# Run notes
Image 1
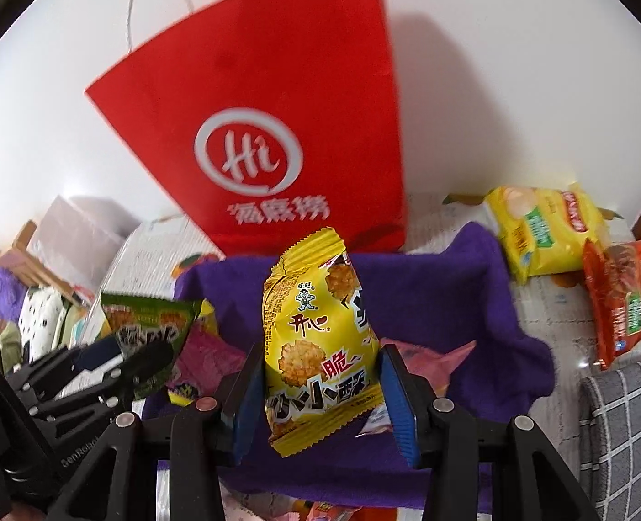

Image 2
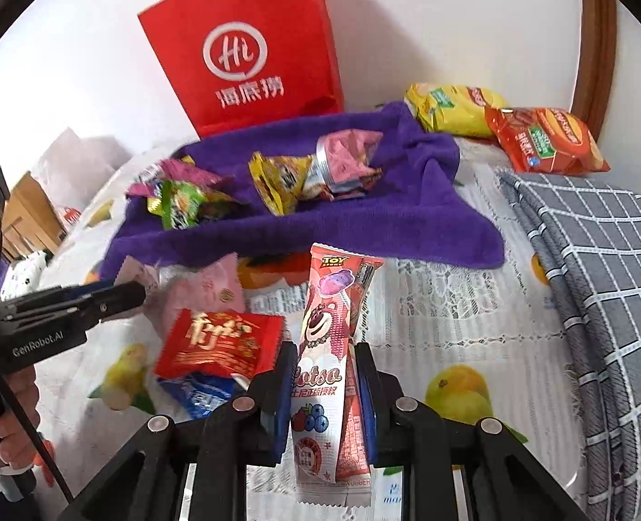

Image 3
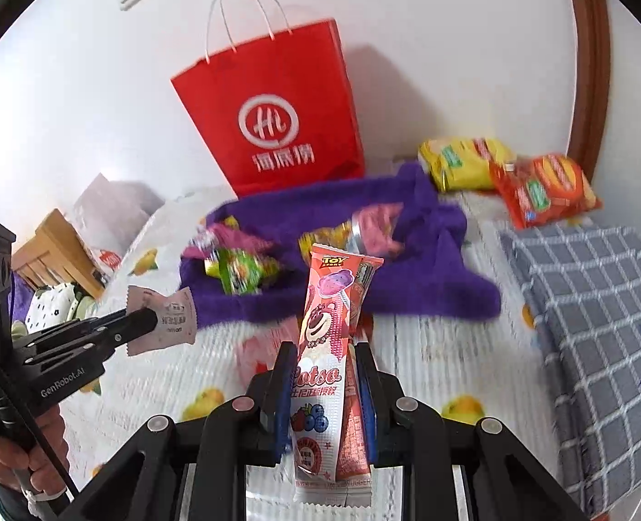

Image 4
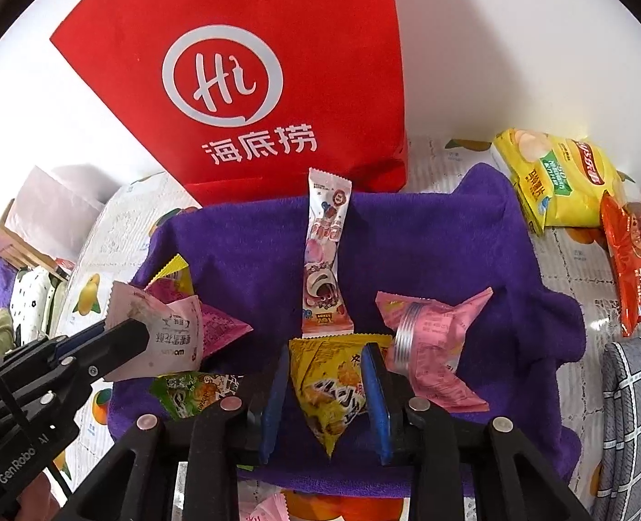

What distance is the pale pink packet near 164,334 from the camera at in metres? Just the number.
0.142
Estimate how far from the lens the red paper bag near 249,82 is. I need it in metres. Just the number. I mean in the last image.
0.147
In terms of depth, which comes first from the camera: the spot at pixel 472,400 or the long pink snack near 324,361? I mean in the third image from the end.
long pink snack near 324,361
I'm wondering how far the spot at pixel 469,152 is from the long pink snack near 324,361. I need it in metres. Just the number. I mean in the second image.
0.329
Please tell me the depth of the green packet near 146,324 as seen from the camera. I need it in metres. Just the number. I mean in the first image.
0.154
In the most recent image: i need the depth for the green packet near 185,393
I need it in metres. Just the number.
0.153
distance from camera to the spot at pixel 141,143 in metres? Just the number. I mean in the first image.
0.186
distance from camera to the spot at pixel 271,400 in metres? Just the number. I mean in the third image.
0.073
